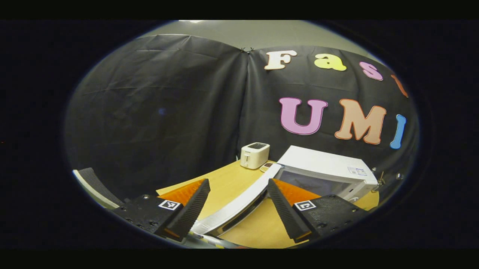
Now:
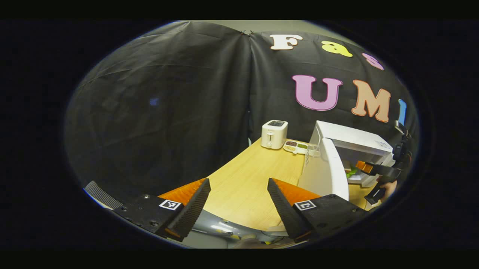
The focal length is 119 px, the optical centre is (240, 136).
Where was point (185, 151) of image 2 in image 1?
[173, 161]
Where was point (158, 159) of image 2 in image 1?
[150, 163]
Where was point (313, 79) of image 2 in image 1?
[299, 101]
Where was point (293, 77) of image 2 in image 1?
[280, 99]
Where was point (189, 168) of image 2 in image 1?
[175, 175]
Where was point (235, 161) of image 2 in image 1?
[211, 175]
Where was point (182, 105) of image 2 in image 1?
[175, 123]
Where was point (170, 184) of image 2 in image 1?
[157, 186]
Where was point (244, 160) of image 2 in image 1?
[219, 175]
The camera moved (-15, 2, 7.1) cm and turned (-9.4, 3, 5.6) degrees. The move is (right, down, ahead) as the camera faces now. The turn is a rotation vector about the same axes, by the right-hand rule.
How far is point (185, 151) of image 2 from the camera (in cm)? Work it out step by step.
Same point in image 1: (173, 161)
Lens distortion: too large to triangulate
Estimated depth ≈ 60.4 cm
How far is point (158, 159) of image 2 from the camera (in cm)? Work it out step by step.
Same point in image 1: (150, 163)
Lens distortion: too large to triangulate
Estimated depth ≈ 48.6 cm
